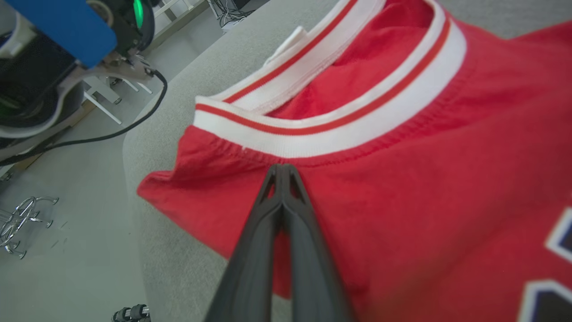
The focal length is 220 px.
is the point at [166, 248] behind the point at [165, 145] depth-wise
No.

Is the point at [64, 102] out past 18 cm from the camera?
No.

Distance of the point at [163, 259] from the lens?
Around 13.9 cm.

